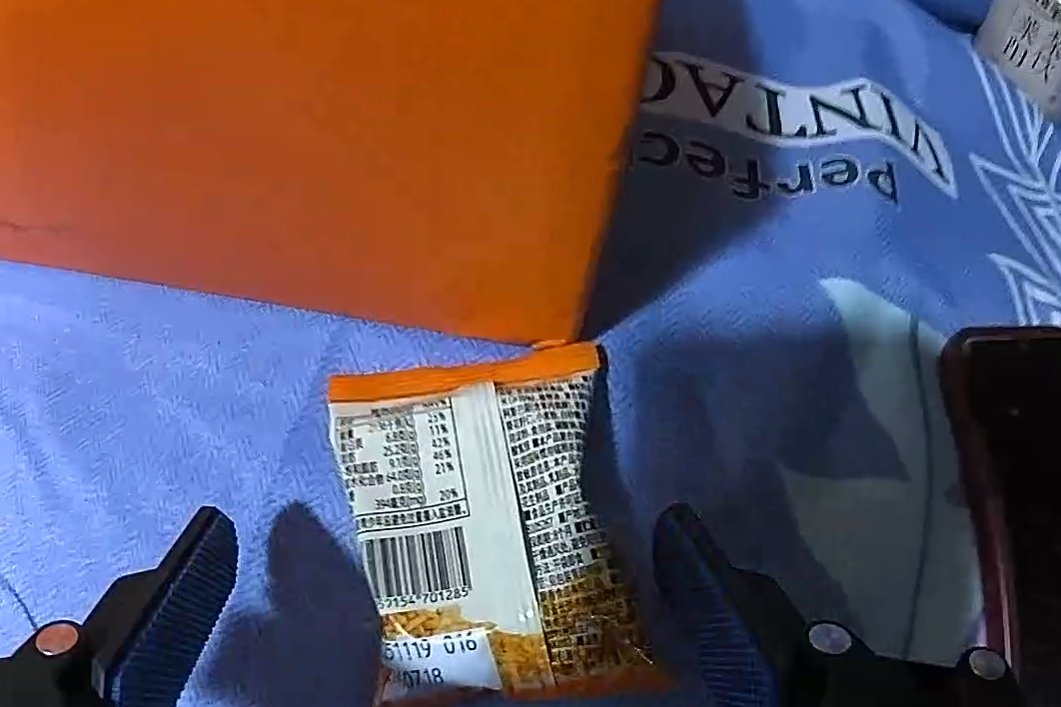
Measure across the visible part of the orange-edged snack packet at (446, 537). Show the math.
Real size: about 4.6 cm
Endpoints: (360, 553), (594, 512)
Apparent size = sqrt((594 - 360)^2 + (553 - 512)^2) = 238 px
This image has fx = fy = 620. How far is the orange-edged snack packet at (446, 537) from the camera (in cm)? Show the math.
Distance = focal length * real size / apparent size = 620 * 4.6 / 238 = 12.0 cm
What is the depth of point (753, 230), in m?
0.158
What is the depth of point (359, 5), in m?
0.069
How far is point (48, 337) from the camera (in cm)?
16.0
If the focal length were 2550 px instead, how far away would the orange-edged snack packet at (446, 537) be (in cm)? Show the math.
Distance = focal length * real size / apparent size = 2550 * 4.6 / 238 = 49.3 cm
